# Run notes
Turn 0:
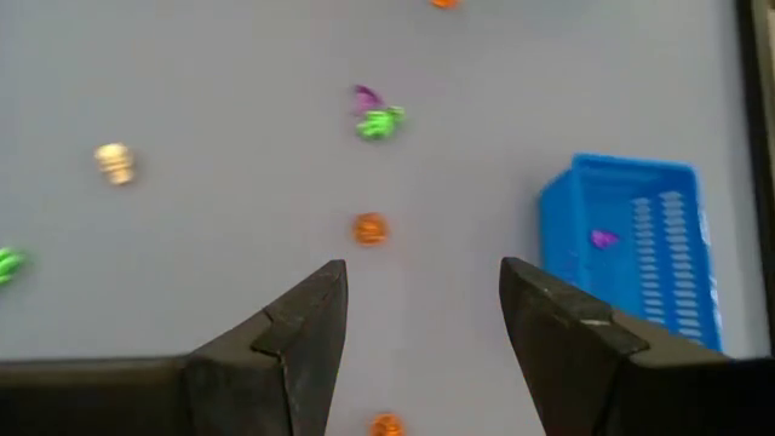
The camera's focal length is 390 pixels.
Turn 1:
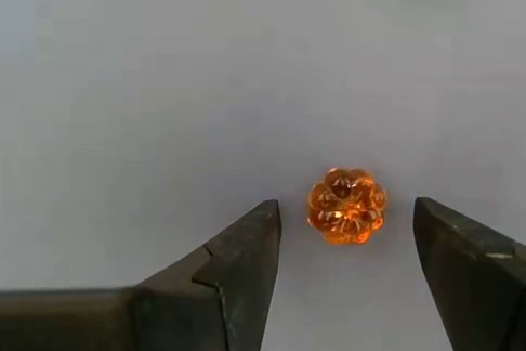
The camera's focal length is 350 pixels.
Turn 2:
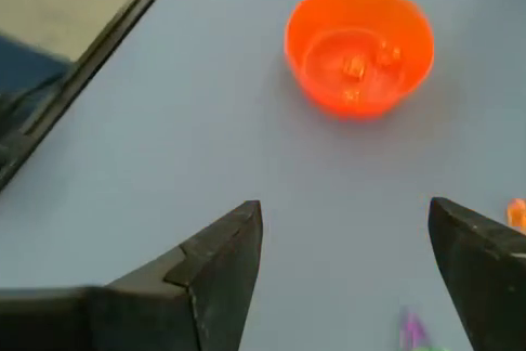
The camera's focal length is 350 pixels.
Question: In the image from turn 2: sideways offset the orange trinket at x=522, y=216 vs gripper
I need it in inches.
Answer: For the orange trinket at x=522, y=216: 6 inches to the right.

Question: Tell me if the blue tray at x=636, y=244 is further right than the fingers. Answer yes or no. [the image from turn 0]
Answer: yes

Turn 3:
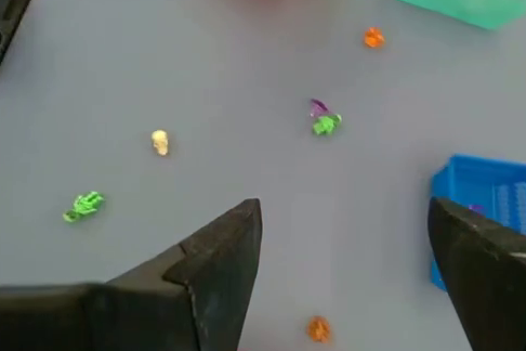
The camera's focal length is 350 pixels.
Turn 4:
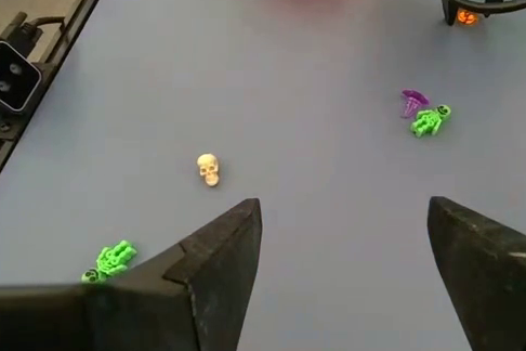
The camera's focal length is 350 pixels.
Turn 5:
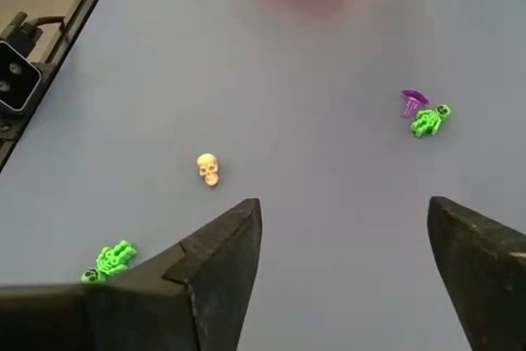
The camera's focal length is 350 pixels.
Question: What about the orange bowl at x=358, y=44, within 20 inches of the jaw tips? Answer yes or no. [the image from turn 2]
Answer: yes

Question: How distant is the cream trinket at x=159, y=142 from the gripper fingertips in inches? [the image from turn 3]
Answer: Around 11 inches to the cream trinket at x=159, y=142.

